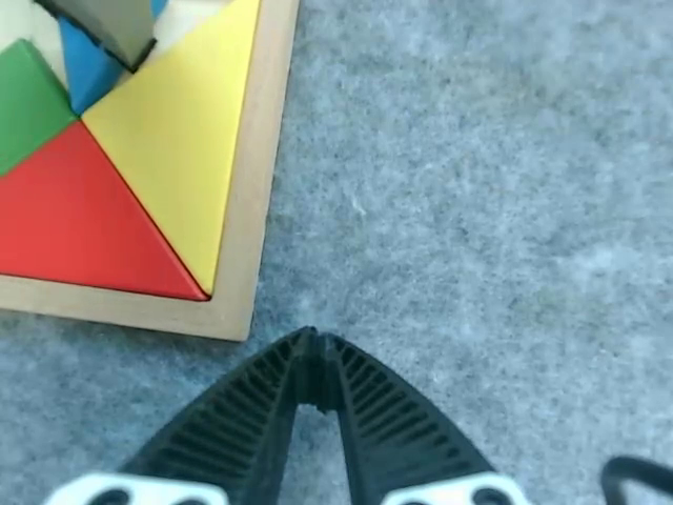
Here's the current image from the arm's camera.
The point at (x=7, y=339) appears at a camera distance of 14.4 centimeters.
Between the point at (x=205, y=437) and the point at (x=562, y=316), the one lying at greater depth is the point at (x=562, y=316).
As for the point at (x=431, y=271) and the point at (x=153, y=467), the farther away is the point at (x=431, y=271).
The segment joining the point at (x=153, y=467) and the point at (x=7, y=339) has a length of 9.9 centimeters.
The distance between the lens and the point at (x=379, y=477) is 7.7 centimeters.
